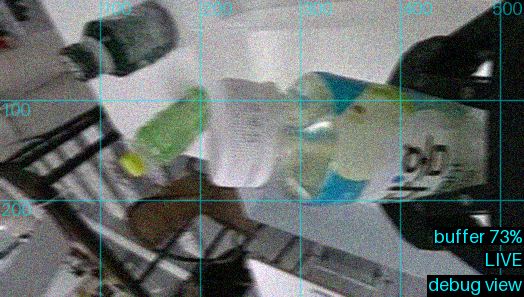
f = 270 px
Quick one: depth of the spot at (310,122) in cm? Relative to the camera, the spot at (310,122) sits at a depth of 9.7 cm.
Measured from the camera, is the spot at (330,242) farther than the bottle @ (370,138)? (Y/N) Y.
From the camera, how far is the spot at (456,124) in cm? Seen from the camera, the spot at (456,124) lies at a depth of 10.9 cm.
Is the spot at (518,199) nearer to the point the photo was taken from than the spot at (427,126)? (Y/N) Y.
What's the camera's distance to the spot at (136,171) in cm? The spot at (136,171) sits 32.2 cm from the camera.
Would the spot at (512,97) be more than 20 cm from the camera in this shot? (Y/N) N.
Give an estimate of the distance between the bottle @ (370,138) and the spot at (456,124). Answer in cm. The spot at (456,124) lies at a distance from the bottle @ (370,138) of about 4.5 cm.
